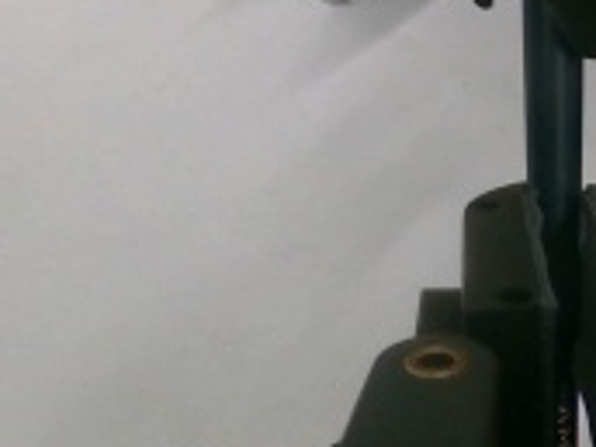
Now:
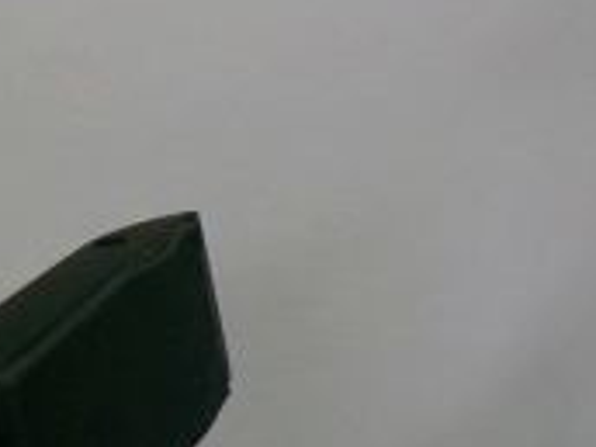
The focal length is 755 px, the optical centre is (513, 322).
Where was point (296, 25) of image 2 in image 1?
out of view
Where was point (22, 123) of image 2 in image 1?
out of view
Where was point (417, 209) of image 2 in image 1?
out of view
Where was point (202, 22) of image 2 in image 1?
out of view
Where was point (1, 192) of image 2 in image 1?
out of view
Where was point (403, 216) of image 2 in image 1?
out of view
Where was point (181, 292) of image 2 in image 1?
on the gripper
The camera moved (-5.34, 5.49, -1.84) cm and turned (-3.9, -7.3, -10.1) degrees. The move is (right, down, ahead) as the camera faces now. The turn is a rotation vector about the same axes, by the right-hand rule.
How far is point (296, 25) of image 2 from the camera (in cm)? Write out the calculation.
Same point in image 1: out of view, so can't triangulate
Depth ≈ 25.5 cm
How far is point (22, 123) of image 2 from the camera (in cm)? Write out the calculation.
Same point in image 1: out of view, so can't triangulate
Depth ≈ 22.0 cm
